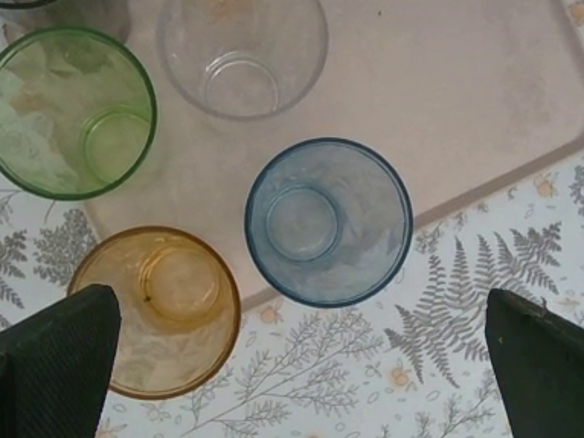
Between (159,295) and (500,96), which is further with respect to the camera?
(500,96)

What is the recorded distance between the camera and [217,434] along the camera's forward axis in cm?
42.7

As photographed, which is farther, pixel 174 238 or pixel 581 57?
pixel 581 57

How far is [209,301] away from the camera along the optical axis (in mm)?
421

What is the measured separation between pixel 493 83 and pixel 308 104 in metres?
0.14

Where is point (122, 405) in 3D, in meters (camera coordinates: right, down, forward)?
(-0.120, 0.132, 0.421)

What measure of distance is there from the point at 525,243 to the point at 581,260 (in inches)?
1.85

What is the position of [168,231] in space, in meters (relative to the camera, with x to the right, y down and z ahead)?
(-0.059, 0.006, 0.285)

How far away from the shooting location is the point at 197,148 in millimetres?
426

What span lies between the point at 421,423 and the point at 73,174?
30.2 cm

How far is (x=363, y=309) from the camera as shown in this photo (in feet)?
1.44

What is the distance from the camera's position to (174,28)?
0.31 metres

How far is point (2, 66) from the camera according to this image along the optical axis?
281mm

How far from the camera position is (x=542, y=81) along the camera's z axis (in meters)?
0.45

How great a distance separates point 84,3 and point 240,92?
0.14 m

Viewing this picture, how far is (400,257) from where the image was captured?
0.30 m

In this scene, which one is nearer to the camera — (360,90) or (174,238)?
(174,238)
